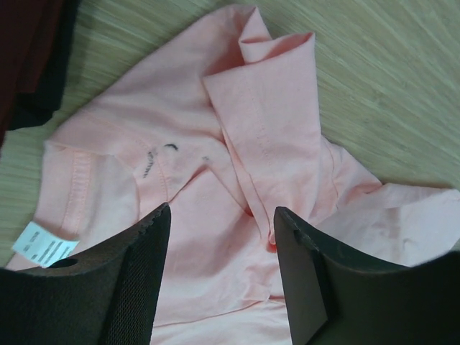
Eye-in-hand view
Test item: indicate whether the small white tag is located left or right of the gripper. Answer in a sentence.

That's left.

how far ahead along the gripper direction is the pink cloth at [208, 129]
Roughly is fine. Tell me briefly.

83 millimetres ahead.

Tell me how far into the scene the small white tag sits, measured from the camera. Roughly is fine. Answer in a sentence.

It's roughly 188 millimetres from the lens.

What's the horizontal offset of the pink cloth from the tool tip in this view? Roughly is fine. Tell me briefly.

Approximately 13 millimetres left.

